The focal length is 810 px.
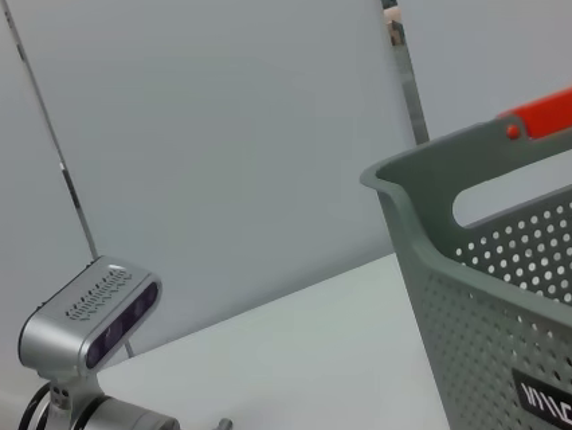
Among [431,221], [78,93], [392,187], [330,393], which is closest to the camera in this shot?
[392,187]

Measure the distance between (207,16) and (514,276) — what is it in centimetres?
43.6

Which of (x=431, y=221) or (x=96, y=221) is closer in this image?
(x=431, y=221)

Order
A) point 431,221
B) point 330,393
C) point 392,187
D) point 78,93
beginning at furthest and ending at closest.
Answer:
point 78,93
point 330,393
point 431,221
point 392,187

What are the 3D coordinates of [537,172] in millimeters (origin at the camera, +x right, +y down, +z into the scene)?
(246, -42, 816)

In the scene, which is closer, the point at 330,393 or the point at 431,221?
the point at 431,221

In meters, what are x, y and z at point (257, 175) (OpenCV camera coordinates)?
(-0.032, -0.043, 0.890)

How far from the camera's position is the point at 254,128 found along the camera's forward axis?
87.8 centimetres

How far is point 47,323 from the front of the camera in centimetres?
43.1

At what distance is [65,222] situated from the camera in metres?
0.83

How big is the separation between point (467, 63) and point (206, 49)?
0.27m

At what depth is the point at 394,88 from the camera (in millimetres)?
923

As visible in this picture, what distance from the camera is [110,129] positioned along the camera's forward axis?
2.722 feet

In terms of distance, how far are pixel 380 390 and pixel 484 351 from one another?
238 mm

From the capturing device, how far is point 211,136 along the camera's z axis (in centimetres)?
86.5

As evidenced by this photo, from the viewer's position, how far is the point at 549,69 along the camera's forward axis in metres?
0.76

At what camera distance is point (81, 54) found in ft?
2.65

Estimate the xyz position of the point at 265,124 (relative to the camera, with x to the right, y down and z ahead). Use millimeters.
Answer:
(-22, -99, 882)

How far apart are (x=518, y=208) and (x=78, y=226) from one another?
0.46 metres

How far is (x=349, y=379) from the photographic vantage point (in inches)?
26.83

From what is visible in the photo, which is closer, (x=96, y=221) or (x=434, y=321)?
(x=434, y=321)

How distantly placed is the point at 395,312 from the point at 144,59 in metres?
0.36

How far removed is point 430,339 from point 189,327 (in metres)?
0.45
